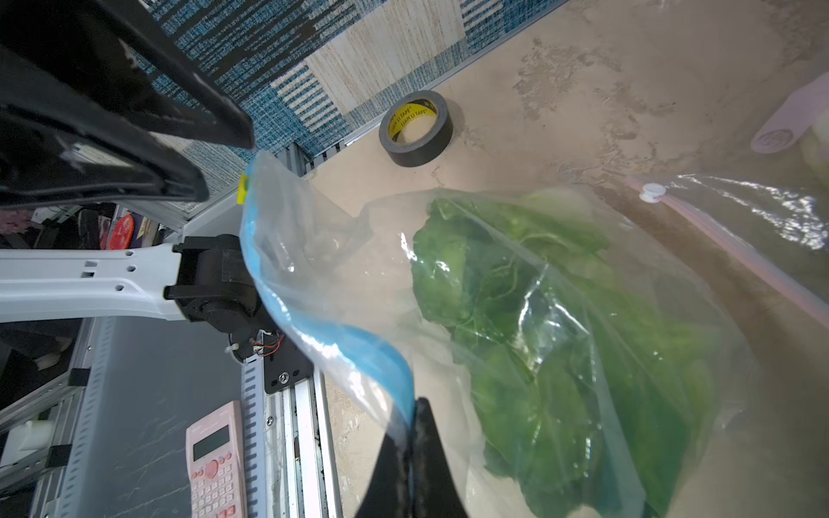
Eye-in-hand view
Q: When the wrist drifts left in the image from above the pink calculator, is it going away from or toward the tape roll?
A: away from
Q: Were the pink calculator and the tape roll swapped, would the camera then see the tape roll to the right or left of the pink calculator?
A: left
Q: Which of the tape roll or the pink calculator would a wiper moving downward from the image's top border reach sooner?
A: the tape roll
